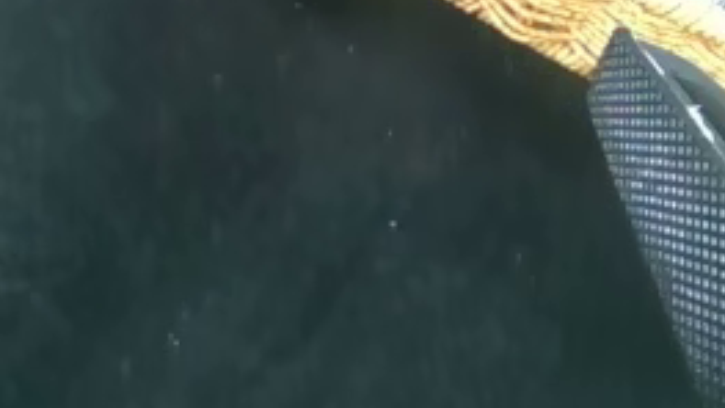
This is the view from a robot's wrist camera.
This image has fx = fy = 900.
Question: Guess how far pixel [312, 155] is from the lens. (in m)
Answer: 0.289 m.

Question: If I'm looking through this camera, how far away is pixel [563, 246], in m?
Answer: 0.292 m.

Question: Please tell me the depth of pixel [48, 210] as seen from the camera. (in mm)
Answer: 278 mm.

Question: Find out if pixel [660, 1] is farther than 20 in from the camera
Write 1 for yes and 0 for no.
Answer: 0

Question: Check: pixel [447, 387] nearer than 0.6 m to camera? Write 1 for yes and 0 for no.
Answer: 1

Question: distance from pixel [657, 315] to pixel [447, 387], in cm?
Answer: 6.6 cm.

